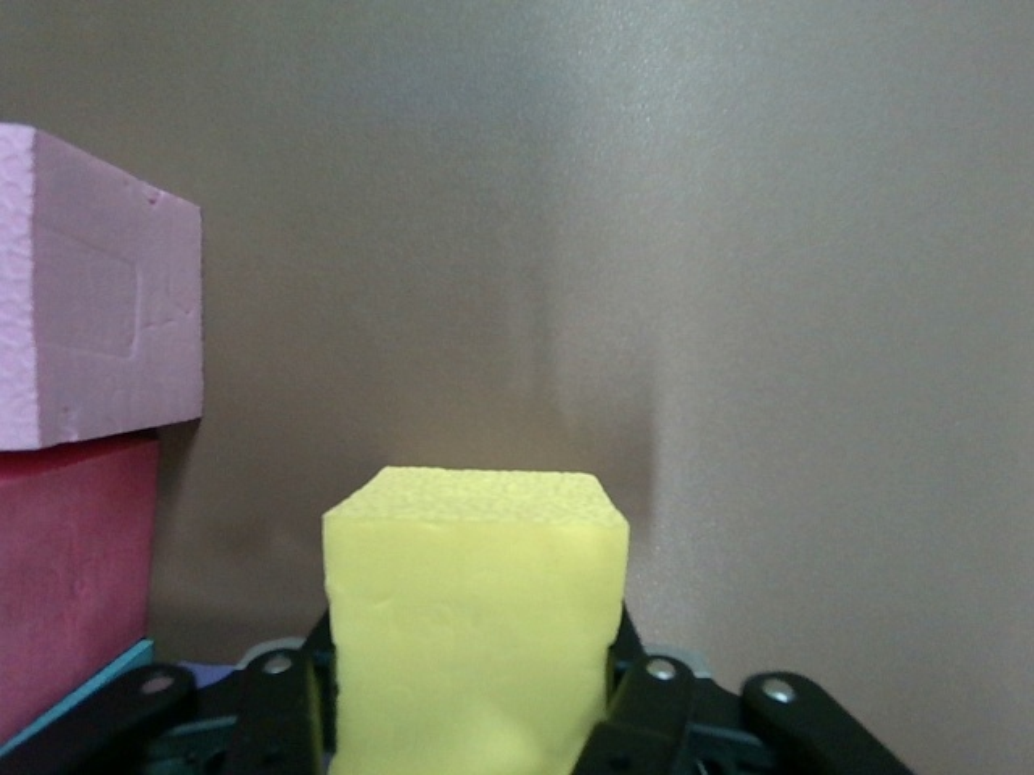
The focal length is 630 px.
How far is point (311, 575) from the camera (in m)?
0.18
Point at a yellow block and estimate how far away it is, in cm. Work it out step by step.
Location: (475, 582)
Edges: (332, 621), (617, 621)
Apparent span = 617 - 332 = 285 px
Physical span ≈ 5.6 cm
Depth = focal length · physical span / apparent span = 630 · 5.6 / 285 = 12.4 cm
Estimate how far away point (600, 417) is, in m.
0.18
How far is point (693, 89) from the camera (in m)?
0.17
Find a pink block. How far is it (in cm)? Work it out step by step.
Location: (99, 246)
Edges: (100, 162), (100, 436)
Apparent span = 436 - 162 = 274 px
Physical span ≈ 5.9 cm
Depth = focal length · physical span / apparent span = 630 · 5.9 / 274 = 13.6 cm
